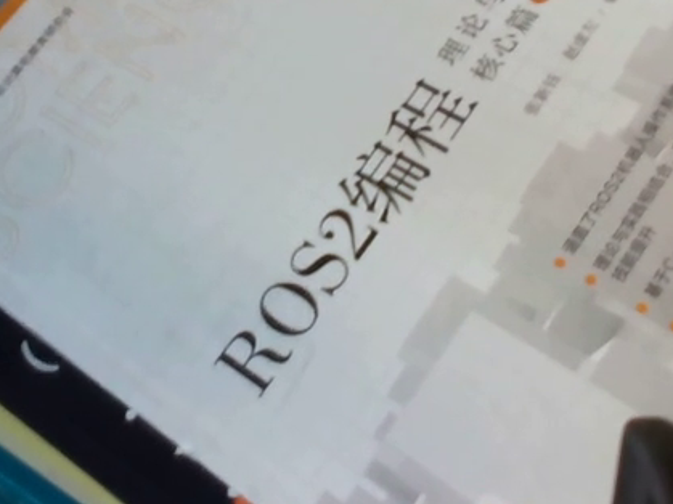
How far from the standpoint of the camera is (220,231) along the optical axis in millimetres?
272

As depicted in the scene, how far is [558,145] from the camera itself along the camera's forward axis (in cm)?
26.3

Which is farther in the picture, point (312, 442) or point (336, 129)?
point (336, 129)

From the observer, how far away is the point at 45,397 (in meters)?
0.281

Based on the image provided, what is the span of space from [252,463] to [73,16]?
6.20 inches

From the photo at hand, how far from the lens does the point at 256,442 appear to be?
0.248 metres

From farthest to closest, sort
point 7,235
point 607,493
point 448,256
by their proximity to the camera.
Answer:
point 7,235 → point 448,256 → point 607,493

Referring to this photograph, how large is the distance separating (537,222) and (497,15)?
6.5cm

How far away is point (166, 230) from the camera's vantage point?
10.84 inches

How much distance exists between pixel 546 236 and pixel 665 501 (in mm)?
160

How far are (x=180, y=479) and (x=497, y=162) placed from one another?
0.121 metres

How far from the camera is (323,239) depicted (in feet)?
0.870

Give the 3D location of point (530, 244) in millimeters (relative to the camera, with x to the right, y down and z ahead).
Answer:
(50, -2, 254)

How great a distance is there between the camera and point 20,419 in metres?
0.283

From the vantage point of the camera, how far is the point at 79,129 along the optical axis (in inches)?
11.58

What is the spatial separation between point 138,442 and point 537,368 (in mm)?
110

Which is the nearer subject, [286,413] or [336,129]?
[286,413]

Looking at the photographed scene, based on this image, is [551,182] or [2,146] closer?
[551,182]

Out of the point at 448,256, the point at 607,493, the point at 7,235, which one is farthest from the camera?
the point at 7,235

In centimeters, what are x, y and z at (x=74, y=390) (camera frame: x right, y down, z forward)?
(-7.5, 4.0, 27.8)

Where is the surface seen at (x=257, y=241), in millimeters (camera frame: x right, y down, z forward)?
(-22, -3, 269)

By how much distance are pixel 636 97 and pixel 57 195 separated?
0.166m

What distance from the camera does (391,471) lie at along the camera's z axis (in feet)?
0.785
